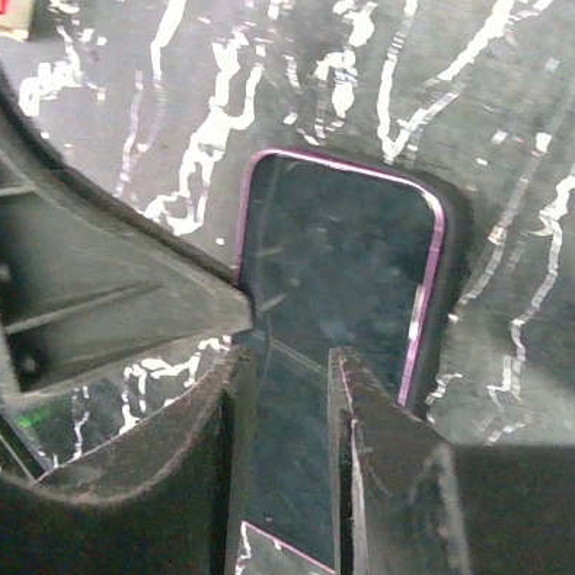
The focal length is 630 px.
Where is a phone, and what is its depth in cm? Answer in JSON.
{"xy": [357, 227], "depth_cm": 19.7}
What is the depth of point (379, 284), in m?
0.20
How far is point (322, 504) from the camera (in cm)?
22.0
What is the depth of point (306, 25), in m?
0.21
